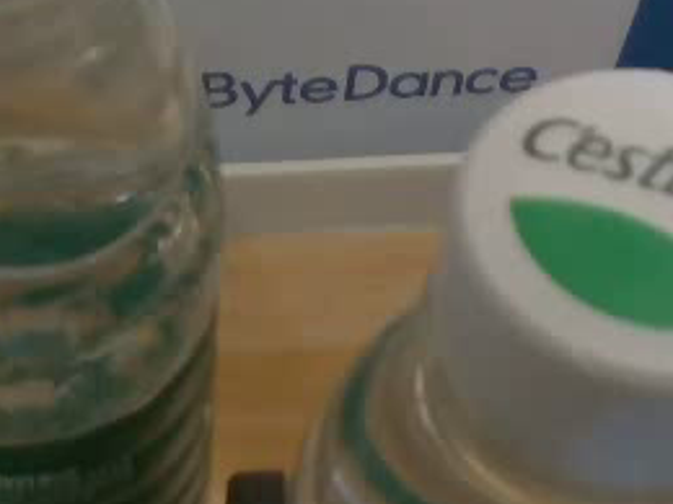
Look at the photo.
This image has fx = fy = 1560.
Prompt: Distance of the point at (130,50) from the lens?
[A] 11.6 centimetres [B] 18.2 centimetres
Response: B

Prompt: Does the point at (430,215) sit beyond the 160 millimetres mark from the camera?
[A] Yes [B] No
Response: A

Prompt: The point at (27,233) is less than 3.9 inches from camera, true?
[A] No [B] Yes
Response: A

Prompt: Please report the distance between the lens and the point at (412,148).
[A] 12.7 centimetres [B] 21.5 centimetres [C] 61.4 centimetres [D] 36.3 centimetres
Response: D

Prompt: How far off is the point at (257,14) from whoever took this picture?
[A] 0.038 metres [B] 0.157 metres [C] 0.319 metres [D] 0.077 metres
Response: C

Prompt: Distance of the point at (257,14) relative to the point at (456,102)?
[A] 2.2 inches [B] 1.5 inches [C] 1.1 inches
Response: A

